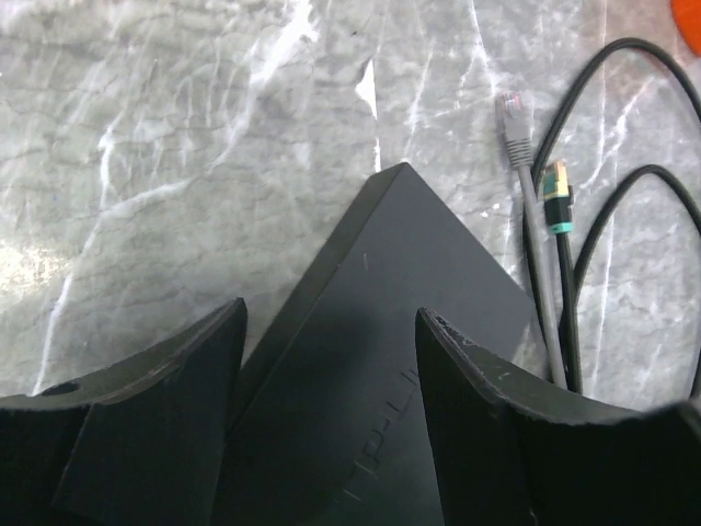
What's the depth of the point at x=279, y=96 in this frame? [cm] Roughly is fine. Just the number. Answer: 17
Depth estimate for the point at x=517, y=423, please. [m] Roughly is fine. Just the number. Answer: 0.06
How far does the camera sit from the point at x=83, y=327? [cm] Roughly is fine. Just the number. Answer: 13
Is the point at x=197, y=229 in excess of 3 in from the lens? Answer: yes
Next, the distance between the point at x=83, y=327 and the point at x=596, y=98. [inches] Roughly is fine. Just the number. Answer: 13
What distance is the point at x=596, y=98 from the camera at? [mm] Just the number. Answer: 301
